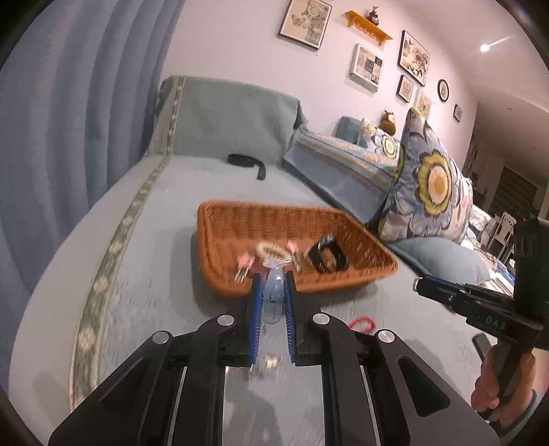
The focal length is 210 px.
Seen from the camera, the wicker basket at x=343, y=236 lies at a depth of 40.1cm.
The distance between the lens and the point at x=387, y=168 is 60.3cm.
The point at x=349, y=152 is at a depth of 76.2cm.
